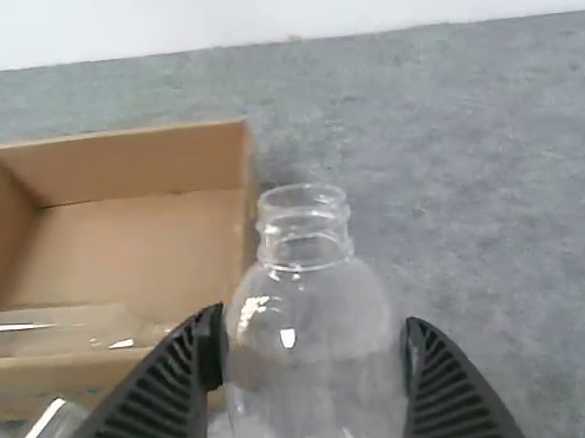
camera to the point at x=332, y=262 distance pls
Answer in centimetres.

12.2 cm

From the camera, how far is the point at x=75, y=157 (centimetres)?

33.4 cm

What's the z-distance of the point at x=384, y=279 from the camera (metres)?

0.287 m

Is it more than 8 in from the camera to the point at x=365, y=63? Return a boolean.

True

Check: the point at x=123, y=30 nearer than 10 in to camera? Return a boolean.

False

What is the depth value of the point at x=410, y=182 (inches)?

12.9 in

